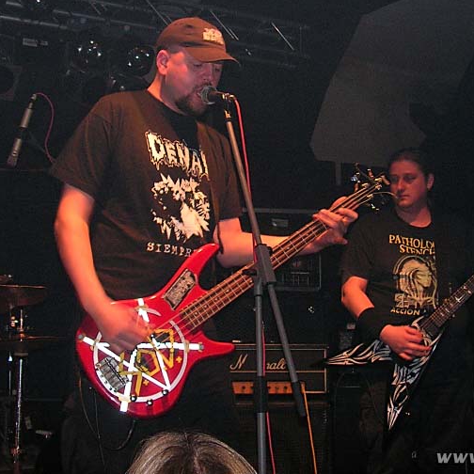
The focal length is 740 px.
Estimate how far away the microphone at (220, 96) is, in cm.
195.0
